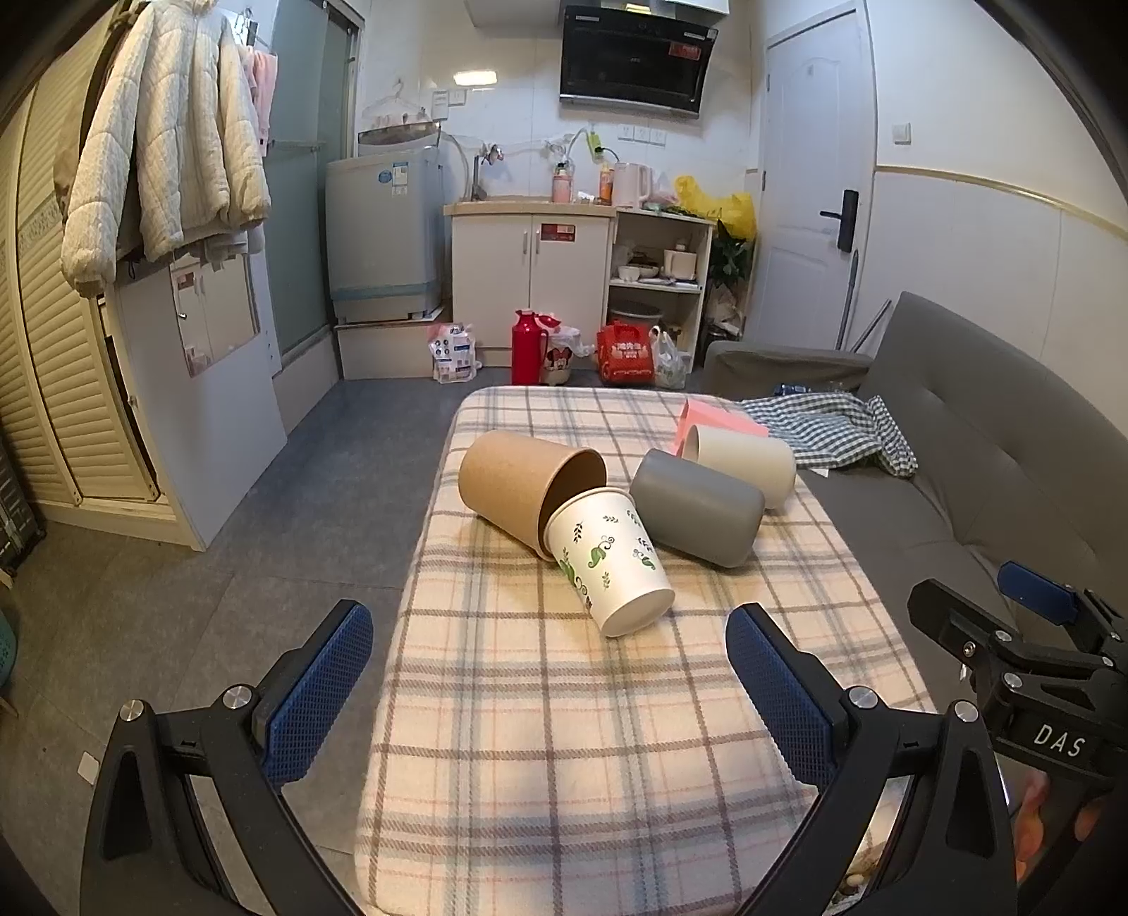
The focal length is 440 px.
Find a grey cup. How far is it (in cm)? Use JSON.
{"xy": [695, 510], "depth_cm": 30.2}
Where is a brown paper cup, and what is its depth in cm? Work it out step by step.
Pixel: (515, 478)
Edge pixels: (497, 526), (553, 442)
Size in pixels = sqrt((553 - 497)^2 + (526 - 442)^2) = 101 px
Real size ≈ 7.3 cm
Depth = focal length * real size / size in pixels = 440 * 7.3 / 101 = 31.8 cm
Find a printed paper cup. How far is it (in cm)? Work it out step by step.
Pixel: (597, 539)
Edge pixels: (577, 495), (639, 628)
Size in pixels = sqrt((639 - 577)^2 + (628 - 495)^2) = 147 px
Real size ≈ 9.6 cm
Depth = focal length * real size / size in pixels = 440 * 9.6 / 147 = 28.7 cm
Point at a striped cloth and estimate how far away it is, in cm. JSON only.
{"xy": [558, 768], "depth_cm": 20.0}
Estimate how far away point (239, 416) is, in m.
1.111
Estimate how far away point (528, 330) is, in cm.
160.6
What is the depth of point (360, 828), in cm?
15.8
